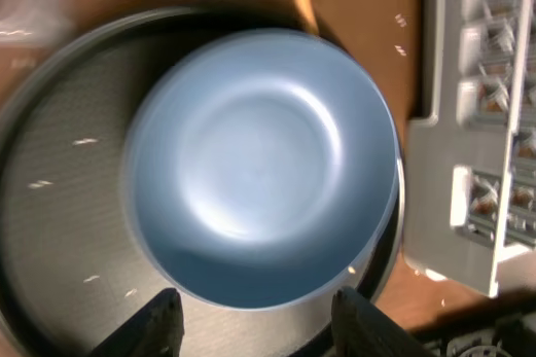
the black tray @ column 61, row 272 lateral offset from the jaws: 15.6 centimeters left.
remaining fingertip advance to the black tray: 13.3 centimeters.
